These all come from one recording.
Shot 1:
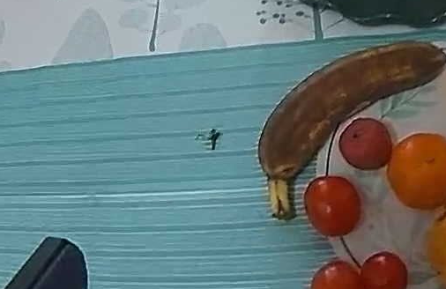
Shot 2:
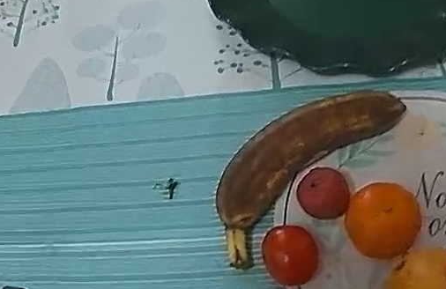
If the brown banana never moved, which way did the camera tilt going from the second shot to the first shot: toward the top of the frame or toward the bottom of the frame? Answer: toward the bottom of the frame
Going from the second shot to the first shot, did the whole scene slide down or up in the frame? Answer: up
